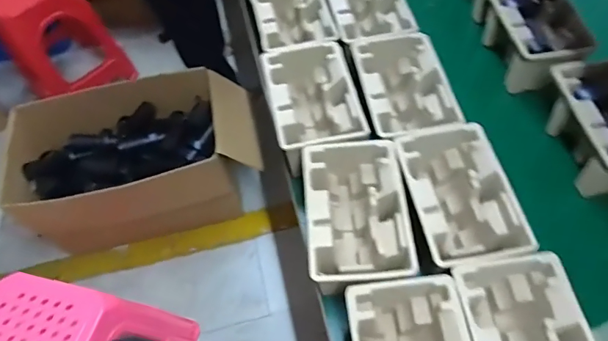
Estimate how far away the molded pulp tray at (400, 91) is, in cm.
76.3
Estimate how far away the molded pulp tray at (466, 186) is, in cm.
65.4
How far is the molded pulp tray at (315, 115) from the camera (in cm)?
76.1
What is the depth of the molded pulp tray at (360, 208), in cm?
65.5
